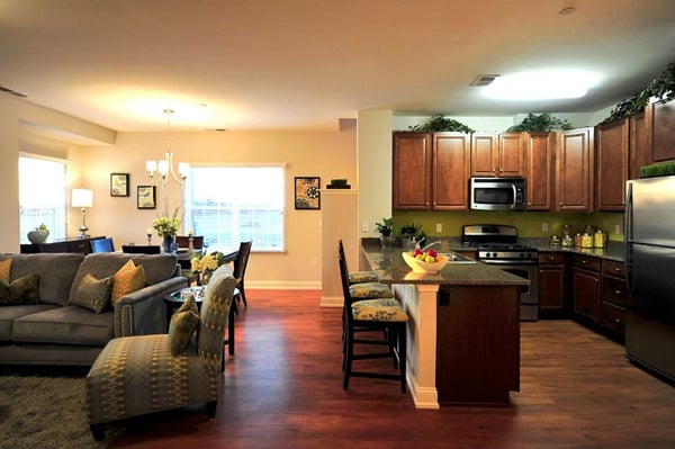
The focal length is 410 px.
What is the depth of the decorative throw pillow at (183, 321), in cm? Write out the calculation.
Edges: (192, 295), (173, 355)
Physical size ≈ 39.9 cm
Size in the image = sqrt((192 - 173)^2 + (355 - 295)^2) = 63 px
Distance = focal length * physical size / size in the image = 410 * 39.9 / 63 = 259.7 cm
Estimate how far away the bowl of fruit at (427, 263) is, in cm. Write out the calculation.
Edges: (403, 260), (448, 260)
Physical size ≈ 31.6 cm
Size in the image = 448 - 403 = 45 px
Distance = focal length * physical size / size in the image = 410 * 31.6 / 45 = 287.9 cm
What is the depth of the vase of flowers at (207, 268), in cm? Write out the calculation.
Edges: (206, 252), (206, 284)
Physical size ≈ 26.5 cm
Size in the image = 284 - 252 = 32 px
Distance = focal length * physical size / size in the image = 410 * 26.5 / 32 = 339.5 cm
